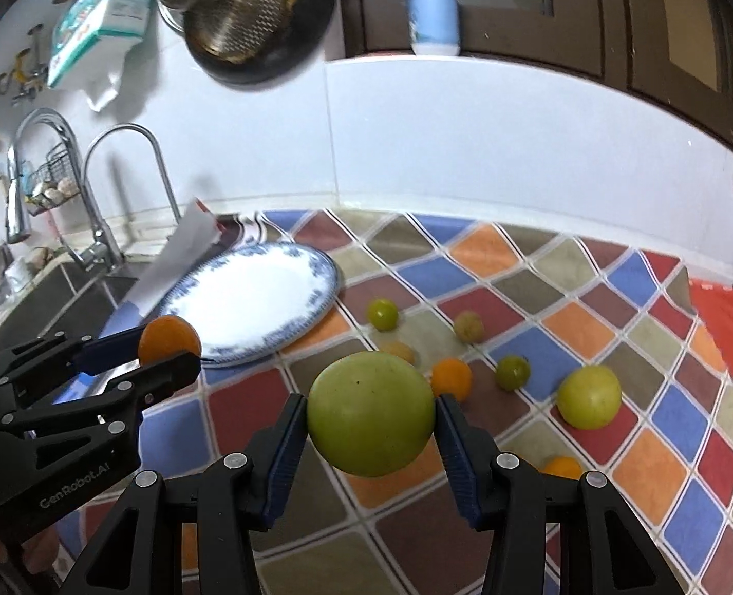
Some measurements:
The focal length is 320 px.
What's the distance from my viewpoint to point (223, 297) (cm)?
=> 34.4 cm
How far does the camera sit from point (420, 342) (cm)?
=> 27.1 cm
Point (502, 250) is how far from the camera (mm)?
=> 360 mm
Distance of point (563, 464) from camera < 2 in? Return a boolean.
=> False
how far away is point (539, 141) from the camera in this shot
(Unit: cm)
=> 30.3 cm
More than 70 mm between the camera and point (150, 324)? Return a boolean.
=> True
